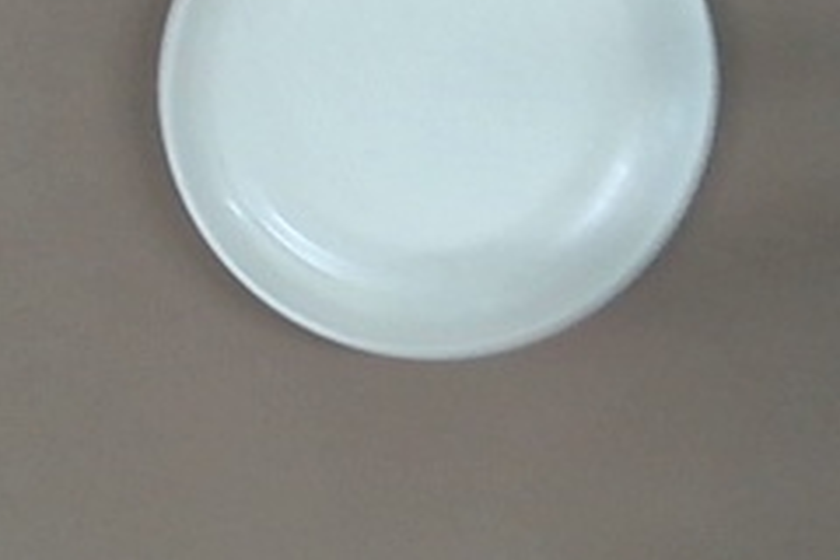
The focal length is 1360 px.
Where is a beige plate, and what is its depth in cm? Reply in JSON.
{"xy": [442, 82], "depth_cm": 50.1}
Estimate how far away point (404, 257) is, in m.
0.52
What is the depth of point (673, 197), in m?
0.50
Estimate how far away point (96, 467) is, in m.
0.54
